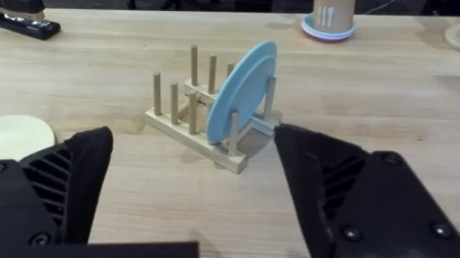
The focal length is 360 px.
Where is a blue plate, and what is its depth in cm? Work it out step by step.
Position in the image: (242, 91)
Edges: (209, 141), (274, 44)
Size in pixels = sqrt((274 - 209)^2 + (141 - 44)^2) = 117 px
Physical size: about 10.9 cm
Distance from the camera = focal length * physical size / size in pixels = 360 * 10.9 / 117 = 33.5 cm
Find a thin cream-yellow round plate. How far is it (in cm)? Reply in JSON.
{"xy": [7, 136], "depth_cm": 40.4}
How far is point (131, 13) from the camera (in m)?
0.64
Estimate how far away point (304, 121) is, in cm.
42.0
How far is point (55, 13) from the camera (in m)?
0.65
